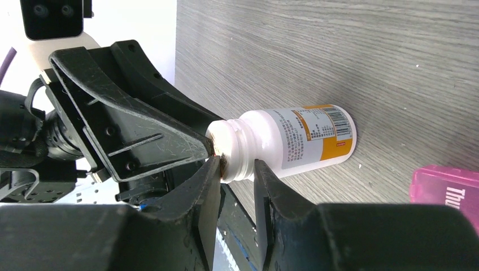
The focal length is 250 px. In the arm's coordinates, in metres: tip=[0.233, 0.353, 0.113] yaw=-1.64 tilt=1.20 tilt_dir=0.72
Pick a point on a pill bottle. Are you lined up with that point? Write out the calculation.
Pill bottle: pixel (300, 138)
Going straight down, the gripper lands at: (343, 148)
Error right in the image ≈ 0.012 m (as if seen from straight overhead; perspective puts the point's pixel left of the landing spot)
Error up in the image ≈ 0.015 m
Image right, in the arm's axes = (cos(yaw), sin(yaw)) = (cos(-1.64), sin(-1.64)) = (-0.069, -0.998)
Image up, in the arm's axes = (-sin(yaw), cos(yaw)) = (0.998, -0.069)
Move = error right × image right + error up × image up = 0.012 × (-0.069, -0.998) + 0.015 × (0.998, -0.069) = (0.014, -0.013) m
Goal = tip + move = (0.233, 0.353) + (0.014, -0.013) = (0.247, 0.340) m
Length of the move = √(0.014² + (-0.013)²) = 0.019 m
Lined up (within 0.02 m)? 0.019 < 0.02, so yes
